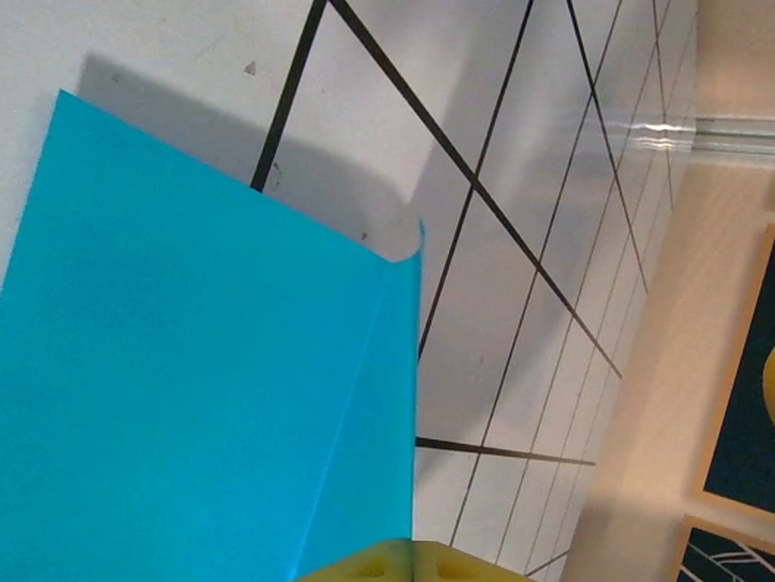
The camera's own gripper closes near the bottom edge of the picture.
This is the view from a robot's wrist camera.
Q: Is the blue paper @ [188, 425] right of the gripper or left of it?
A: Left.
